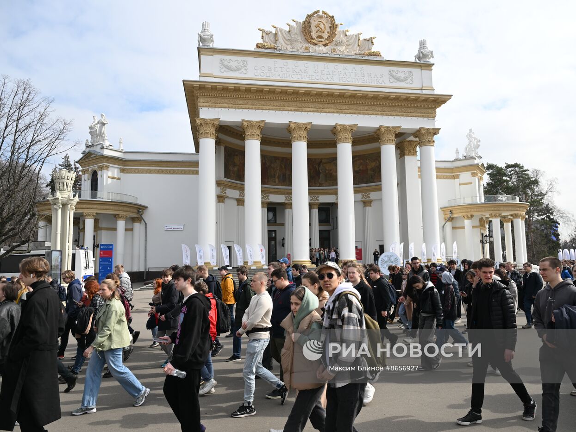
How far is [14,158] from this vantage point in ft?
73.5

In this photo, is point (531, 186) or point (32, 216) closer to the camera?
point (32, 216)

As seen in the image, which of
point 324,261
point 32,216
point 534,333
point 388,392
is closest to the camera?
point 388,392

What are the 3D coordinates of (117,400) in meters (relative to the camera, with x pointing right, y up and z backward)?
(-2.37, -2.57, -6.01)

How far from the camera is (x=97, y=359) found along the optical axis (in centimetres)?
560

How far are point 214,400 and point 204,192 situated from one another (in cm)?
1837

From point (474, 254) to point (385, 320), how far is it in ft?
102

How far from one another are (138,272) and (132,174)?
7513mm

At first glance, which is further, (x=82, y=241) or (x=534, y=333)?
(x=82, y=241)

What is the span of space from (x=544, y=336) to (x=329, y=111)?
22.0 meters

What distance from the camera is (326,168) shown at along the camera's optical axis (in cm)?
3265

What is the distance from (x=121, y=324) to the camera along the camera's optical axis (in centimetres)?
572

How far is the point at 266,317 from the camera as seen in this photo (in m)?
5.83

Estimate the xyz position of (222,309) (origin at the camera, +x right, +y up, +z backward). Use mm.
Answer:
(-975, -1401, -6413)

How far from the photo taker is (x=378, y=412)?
5274 millimetres

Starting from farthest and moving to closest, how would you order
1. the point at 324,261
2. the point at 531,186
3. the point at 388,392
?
the point at 531,186
the point at 324,261
the point at 388,392

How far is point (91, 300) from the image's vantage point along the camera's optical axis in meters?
6.73

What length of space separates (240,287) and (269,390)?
302 cm

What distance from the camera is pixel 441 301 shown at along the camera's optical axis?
9087mm

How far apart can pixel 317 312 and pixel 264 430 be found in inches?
66.8

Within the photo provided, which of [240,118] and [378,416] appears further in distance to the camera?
[240,118]

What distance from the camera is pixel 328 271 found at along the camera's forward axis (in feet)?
12.8

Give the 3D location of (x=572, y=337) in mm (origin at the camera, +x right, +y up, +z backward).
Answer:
(2881, -1226, -4295)
